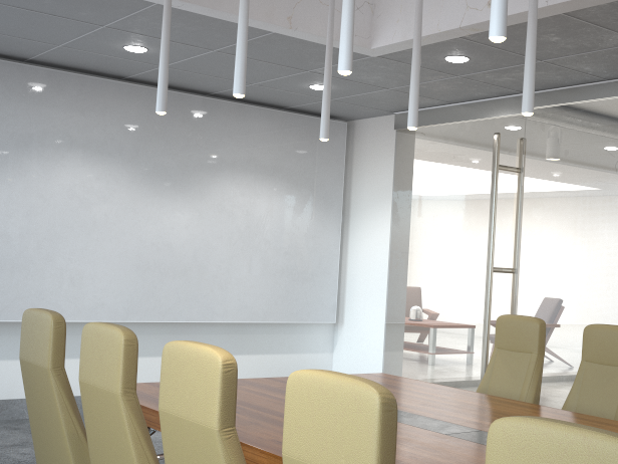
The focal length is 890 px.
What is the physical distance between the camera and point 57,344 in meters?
4.22

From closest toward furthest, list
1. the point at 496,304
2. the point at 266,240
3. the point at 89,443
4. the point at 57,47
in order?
the point at 89,443, the point at 57,47, the point at 496,304, the point at 266,240

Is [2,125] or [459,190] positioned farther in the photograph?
[459,190]

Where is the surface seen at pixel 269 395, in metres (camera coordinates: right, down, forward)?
(-0.24, 0.98, 5.35)

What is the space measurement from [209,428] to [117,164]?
669 centimetres

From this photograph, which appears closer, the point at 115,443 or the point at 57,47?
the point at 115,443

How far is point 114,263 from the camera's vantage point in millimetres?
9284

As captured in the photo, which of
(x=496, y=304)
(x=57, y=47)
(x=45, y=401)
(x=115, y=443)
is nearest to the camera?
(x=115, y=443)

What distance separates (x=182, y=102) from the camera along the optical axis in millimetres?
9707

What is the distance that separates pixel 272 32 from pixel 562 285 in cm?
357

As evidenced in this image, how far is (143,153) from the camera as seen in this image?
31.0ft

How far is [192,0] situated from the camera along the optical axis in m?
6.43

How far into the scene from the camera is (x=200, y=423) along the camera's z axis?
2997 millimetres

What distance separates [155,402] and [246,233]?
5.35 metres

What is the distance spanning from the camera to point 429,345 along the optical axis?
9.67 m

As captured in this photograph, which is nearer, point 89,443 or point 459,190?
point 89,443

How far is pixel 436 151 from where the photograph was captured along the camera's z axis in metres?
9.80

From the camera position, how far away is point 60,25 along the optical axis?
24.3 ft

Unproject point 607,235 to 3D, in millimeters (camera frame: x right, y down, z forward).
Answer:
(2690, 31, 7865)

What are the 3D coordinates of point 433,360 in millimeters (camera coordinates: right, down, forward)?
(1361, 1394, 9601)

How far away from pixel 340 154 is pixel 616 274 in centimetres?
417

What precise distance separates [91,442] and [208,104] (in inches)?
252

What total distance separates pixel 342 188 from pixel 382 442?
877 centimetres
